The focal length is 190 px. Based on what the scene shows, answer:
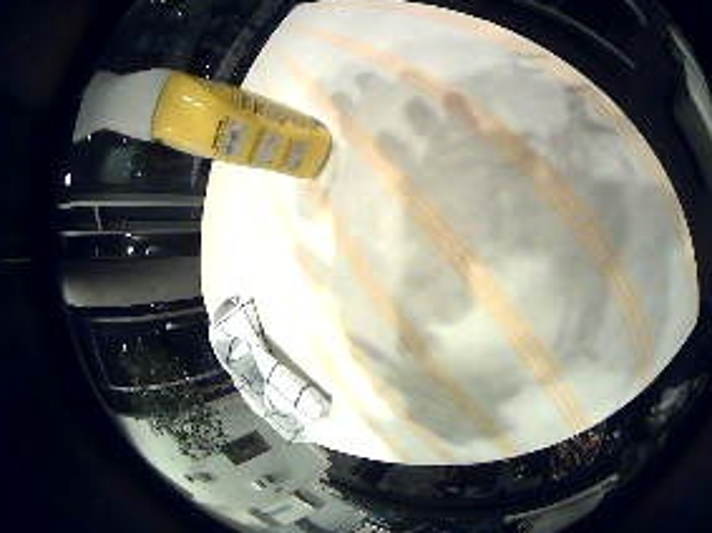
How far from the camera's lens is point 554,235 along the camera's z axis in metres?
0.06

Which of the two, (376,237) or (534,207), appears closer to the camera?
(534,207)

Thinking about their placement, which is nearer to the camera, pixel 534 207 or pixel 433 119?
pixel 534 207

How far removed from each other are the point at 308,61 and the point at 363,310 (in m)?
0.32

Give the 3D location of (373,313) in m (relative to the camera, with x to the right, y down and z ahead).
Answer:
(0.013, 0.037, 0.152)

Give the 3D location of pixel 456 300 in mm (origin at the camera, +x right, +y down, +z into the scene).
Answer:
(60, 23, 106)

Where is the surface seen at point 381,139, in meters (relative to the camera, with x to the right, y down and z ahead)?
(0.015, -0.092, 0.119)

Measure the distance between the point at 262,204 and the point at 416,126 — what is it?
0.770 ft

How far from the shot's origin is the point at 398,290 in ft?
0.43

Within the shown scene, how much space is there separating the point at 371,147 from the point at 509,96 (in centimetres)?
10.4

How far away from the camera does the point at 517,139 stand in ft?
0.21

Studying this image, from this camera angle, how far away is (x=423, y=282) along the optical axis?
11.9cm

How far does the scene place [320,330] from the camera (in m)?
0.20

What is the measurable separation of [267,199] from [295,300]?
13.7 cm

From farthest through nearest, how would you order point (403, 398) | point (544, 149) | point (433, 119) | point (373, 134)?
point (403, 398) → point (373, 134) → point (433, 119) → point (544, 149)

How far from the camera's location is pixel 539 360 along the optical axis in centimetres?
7.7

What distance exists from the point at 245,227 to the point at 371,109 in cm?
29.1

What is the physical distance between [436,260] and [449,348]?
0.06 m

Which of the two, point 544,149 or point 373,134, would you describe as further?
point 373,134

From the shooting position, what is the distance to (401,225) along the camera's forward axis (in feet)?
0.40

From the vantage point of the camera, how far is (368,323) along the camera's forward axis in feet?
0.52

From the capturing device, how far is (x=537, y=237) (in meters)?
0.07

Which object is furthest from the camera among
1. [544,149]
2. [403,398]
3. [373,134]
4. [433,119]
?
[403,398]
